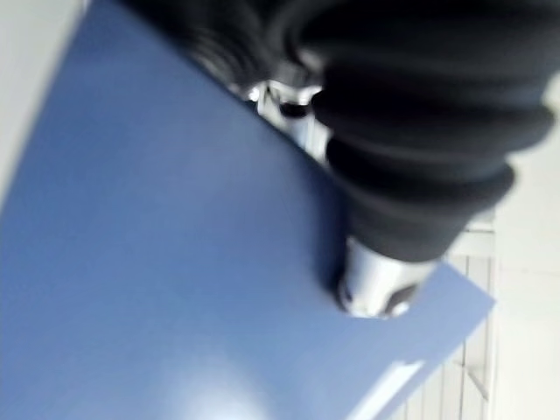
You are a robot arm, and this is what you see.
depth from camera for the spot at pixel (30, 255)
Roughly is fine.
=> about 8 cm
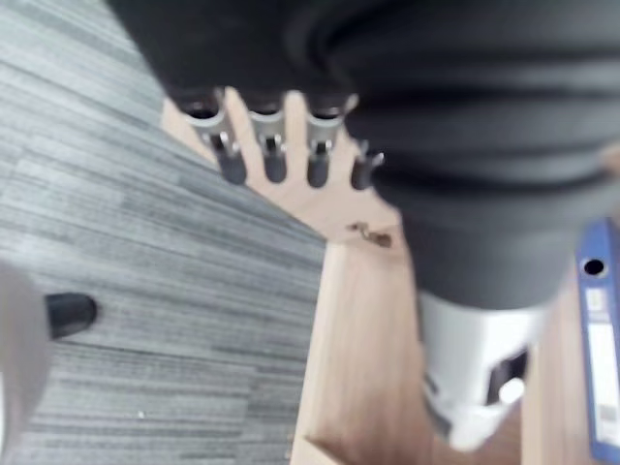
depth from camera for the spot at pixel (370, 362)
Roughly is fine.
=> about 64 cm
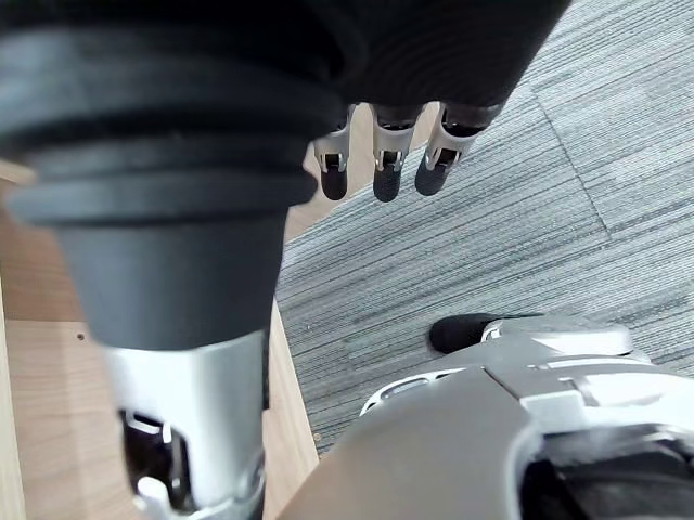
depth from camera for the spot at pixel (572, 163)
Roughly is fine.
=> about 53 cm
